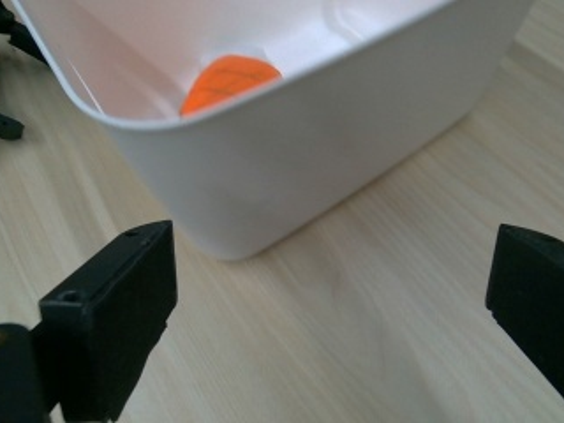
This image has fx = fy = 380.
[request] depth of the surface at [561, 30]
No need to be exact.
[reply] The camera is 336 millimetres from the surface at [561, 30].
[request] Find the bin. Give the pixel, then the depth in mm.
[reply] [291, 133], 151 millimetres
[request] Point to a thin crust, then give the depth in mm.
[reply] I don't see a thin crust.
